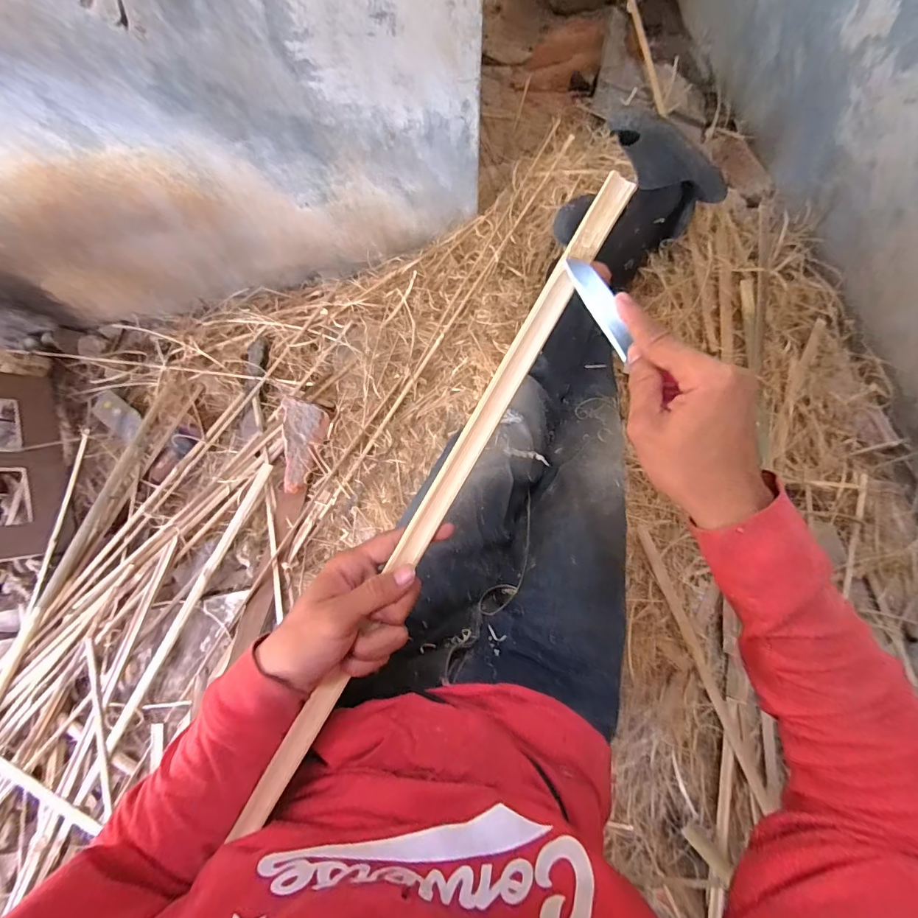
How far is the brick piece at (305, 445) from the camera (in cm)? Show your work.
Endpoints: (290, 396), (293, 493)
Physical size ~ 19.4 cm
Size in the image = sqrt((293 - 290)**2 + (493 - 396)**2) = 97 px
Focal length ~ 440 px
Depth = focal length * physical size / size in the image = 440 * 19.4 / 97 = 88.0 cm
